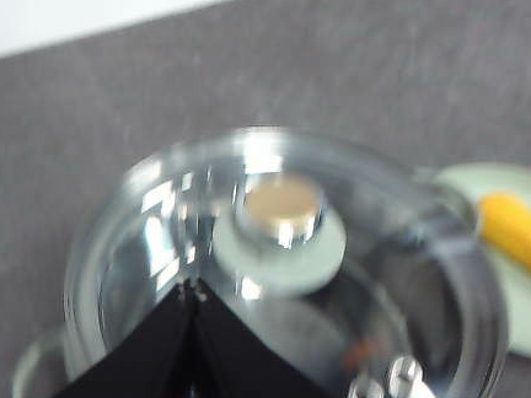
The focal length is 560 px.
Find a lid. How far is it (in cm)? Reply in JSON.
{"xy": [336, 254], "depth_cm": 28.6}
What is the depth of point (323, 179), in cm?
38.7
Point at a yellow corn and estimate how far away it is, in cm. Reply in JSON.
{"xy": [514, 227], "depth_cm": 47.2}
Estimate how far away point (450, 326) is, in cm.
32.9
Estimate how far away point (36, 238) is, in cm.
52.5
